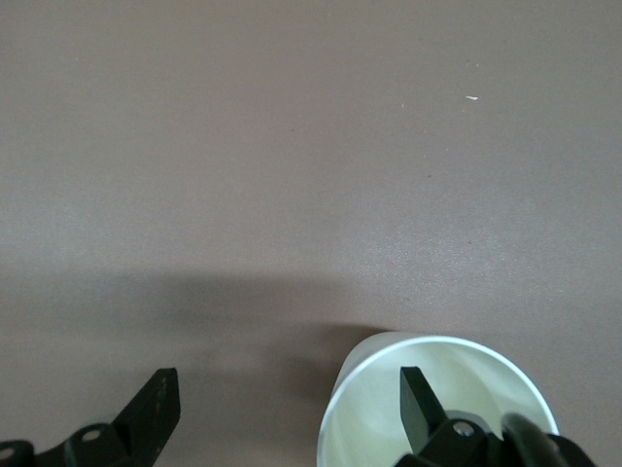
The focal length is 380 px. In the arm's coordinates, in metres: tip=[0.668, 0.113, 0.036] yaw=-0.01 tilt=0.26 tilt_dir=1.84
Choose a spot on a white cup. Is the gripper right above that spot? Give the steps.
White cup: at (473, 379)
Spot straight below the gripper: (297, 355)
Error right in the picture ≈ 0.089 m
Error up in the picture ≈ -0.010 m
Picture right, in the arm's axes = (cos(yaw), sin(yaw)) = (cos(-0.01), sin(-0.01)) = (1.000, -0.010)
Picture up, in the arm's axes = (-sin(yaw), cos(yaw)) = (0.010, 1.000)
Move = error right × picture right + error up × picture up = 0.089 × (1.000, -0.010) + (-0.010) × (0.010, 1.000) = (0.089, -0.011) m
New position = tip + move = (0.668, 0.113) + (0.089, -0.011) = (0.757, 0.102) m
Length of the move = √(0.089² + (-0.011)²) = 0.090 m
Lined up (within 0.02 m)? 0.090 ≥ 0.02, so no
